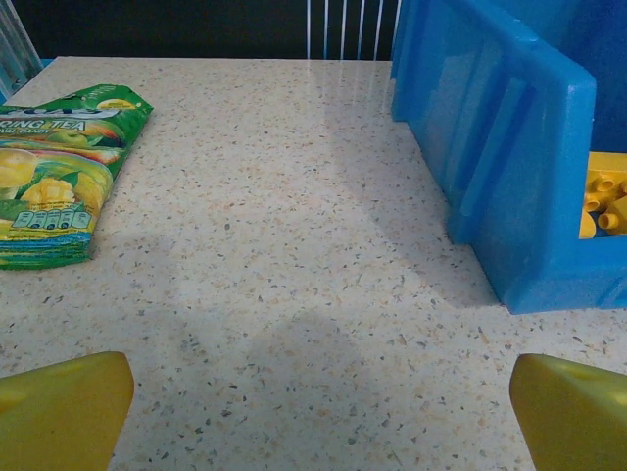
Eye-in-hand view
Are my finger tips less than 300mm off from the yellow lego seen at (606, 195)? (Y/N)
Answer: Y
